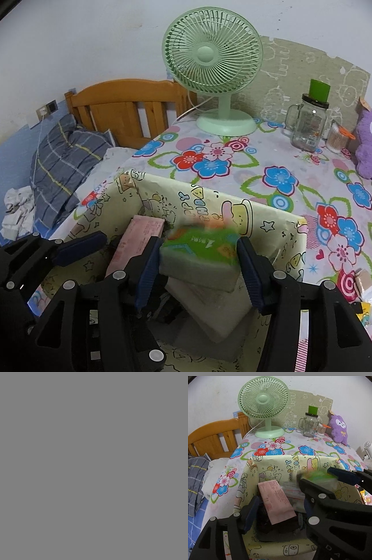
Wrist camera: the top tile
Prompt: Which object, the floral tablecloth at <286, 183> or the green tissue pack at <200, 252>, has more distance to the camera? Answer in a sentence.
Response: Between the floral tablecloth at <286, 183> and the green tissue pack at <200, 252>, the object deeper in the scene is the floral tablecloth.

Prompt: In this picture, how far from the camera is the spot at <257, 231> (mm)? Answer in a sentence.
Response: The range from the camera to the spot at <257, 231> is 155 millimetres.

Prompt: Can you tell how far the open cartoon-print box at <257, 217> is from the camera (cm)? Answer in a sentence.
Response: The estimated depth of the open cartoon-print box at <257, 217> from the camera is 14.7 centimetres.

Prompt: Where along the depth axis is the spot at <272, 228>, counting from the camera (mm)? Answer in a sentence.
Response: From where the picture was taken, the spot at <272, 228> is about 146 millimetres away.

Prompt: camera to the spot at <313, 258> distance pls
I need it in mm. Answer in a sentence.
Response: From the lens, the spot at <313, 258> is about 186 millimetres away.

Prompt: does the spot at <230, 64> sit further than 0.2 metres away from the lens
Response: yes

